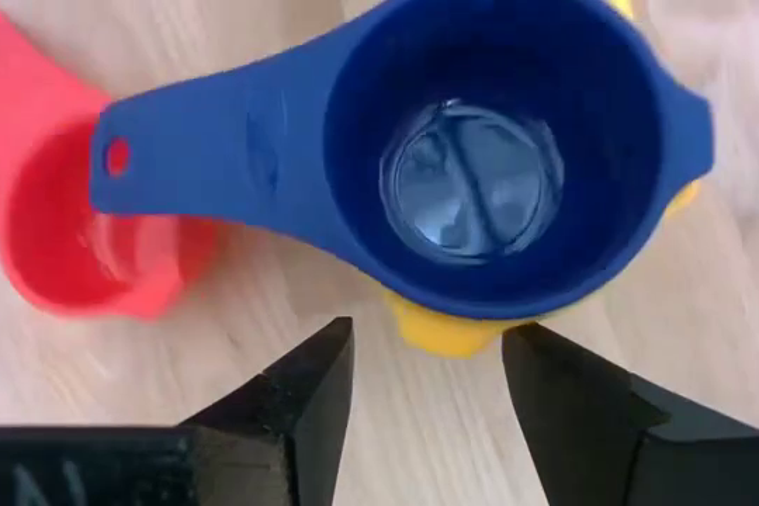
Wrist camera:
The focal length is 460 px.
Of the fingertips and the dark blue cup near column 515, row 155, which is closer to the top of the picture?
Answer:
the dark blue cup near column 515, row 155
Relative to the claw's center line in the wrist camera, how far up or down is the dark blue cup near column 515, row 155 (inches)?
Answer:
up by 1.5
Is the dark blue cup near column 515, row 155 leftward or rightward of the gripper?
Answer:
right
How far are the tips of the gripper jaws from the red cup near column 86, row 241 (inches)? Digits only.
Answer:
4.3
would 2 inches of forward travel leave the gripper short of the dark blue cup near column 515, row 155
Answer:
no
